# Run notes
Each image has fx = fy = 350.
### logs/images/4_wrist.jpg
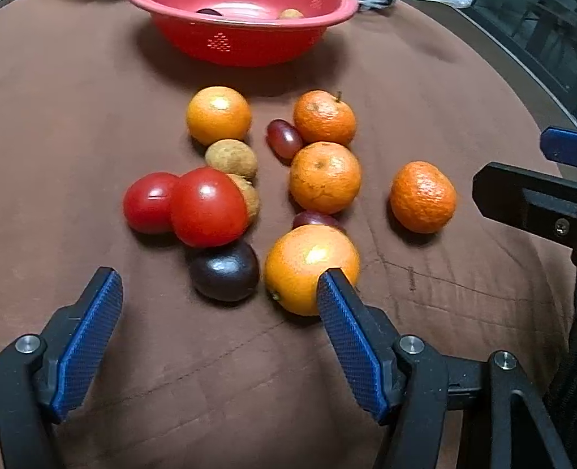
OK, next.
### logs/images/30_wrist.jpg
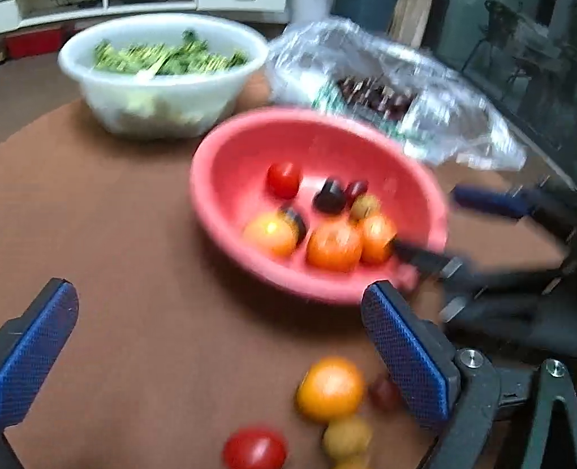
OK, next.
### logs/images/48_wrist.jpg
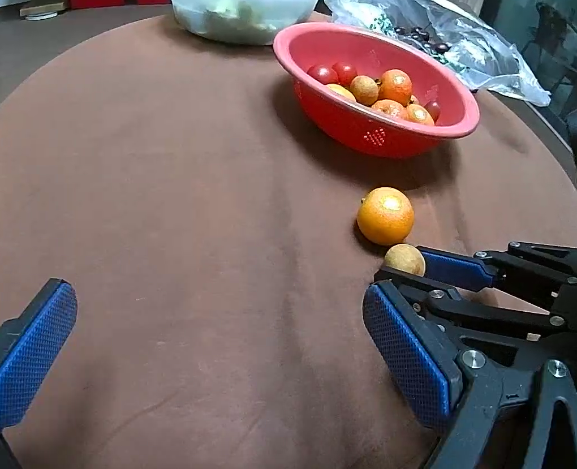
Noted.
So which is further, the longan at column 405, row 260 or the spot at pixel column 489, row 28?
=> The spot at pixel column 489, row 28
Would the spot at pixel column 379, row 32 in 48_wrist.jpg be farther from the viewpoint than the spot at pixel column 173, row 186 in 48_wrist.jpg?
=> Yes
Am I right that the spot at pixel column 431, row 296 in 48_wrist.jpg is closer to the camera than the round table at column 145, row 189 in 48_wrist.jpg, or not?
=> Yes
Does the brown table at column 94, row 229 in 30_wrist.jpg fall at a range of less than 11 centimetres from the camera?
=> No
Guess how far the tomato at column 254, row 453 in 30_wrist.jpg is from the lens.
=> Around 15.0 centimetres
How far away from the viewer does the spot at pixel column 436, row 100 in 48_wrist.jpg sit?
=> Around 31.9 centimetres
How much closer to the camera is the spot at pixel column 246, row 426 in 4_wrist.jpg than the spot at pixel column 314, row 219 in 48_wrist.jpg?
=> 10.2 centimetres
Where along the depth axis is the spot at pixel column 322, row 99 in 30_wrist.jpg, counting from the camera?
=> Around 33.0 centimetres
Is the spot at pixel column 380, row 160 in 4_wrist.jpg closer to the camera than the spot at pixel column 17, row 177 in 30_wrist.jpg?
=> Yes
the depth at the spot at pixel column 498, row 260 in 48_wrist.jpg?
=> Around 17.5 centimetres
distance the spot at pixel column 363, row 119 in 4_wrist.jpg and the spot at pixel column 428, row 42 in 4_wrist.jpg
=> Around 21.9 centimetres
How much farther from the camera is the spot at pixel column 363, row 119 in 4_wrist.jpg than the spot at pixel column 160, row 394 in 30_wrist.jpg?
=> 5.9 centimetres
